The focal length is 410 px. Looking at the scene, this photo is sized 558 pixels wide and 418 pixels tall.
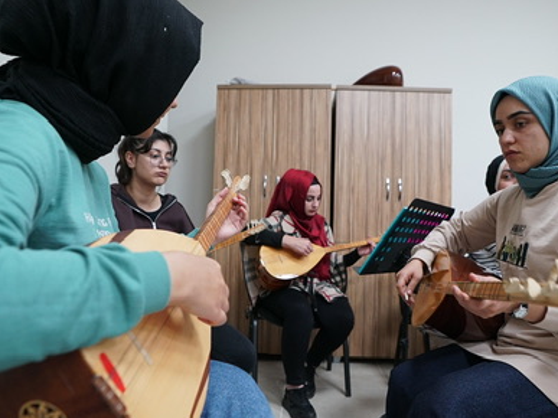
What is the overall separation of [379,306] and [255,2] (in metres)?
2.69

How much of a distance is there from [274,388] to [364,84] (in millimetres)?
2234

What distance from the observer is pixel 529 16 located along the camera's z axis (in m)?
3.36

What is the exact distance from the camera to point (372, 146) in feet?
9.78

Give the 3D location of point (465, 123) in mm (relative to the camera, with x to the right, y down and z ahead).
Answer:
(1559, -718, 3383)

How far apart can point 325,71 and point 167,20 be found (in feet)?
9.38

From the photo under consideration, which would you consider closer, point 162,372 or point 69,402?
point 69,402

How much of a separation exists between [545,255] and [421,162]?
6.38ft

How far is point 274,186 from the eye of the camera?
3.04m

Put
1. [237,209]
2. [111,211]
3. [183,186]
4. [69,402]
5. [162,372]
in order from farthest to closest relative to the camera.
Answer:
[183,186]
[237,209]
[111,211]
[162,372]
[69,402]

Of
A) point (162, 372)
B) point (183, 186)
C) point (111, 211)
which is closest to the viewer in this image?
point (162, 372)

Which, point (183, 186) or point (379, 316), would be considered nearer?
point (379, 316)

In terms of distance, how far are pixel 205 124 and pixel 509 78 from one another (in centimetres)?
258

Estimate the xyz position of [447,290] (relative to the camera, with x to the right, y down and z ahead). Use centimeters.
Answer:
(49, 23, 116)

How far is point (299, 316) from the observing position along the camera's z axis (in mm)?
2329

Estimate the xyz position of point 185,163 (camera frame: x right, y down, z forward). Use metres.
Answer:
(-0.78, -0.39, 3.54)

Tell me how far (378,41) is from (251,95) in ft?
4.10

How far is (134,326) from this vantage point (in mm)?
539

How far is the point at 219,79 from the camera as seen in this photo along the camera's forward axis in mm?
3542

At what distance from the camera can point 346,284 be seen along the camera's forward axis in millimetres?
2846

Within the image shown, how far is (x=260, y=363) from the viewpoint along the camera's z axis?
296 cm

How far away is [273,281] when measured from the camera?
242 centimetres

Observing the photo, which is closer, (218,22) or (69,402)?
(69,402)
